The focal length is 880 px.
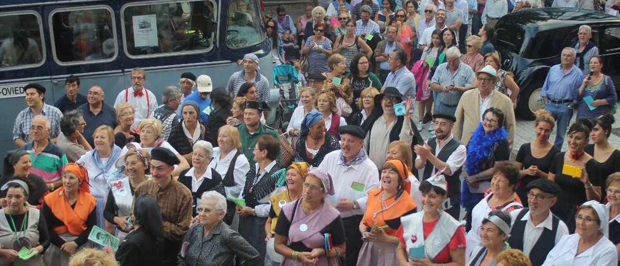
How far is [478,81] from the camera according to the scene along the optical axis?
1007cm

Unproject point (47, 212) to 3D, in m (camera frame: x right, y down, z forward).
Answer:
(-2.30, 0.70, 7.73)

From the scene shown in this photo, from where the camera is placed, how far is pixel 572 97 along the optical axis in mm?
11875

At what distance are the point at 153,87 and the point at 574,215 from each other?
664 cm

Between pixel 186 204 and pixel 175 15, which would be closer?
pixel 186 204

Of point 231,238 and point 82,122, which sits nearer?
point 231,238

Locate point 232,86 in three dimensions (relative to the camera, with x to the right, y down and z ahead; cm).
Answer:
(-107, -64, 1223)

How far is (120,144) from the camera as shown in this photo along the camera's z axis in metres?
9.55

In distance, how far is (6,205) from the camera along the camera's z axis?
7562 millimetres

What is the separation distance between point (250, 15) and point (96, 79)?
8.25 ft

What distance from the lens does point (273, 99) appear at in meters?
12.5

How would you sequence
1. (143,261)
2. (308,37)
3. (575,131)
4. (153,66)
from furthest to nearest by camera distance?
1. (308,37)
2. (153,66)
3. (575,131)
4. (143,261)

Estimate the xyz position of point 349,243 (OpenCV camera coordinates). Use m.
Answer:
(0.37, 1.01, 8.09)

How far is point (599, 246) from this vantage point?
6668 millimetres

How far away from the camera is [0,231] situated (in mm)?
7422

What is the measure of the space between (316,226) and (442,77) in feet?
19.4

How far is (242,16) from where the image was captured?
521 inches

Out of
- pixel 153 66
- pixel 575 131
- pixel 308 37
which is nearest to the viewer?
pixel 575 131

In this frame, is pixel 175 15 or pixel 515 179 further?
pixel 175 15

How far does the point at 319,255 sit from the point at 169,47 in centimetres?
658

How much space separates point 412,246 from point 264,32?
7.47 m

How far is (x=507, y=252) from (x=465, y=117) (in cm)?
433

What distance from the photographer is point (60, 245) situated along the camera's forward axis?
7.73 metres
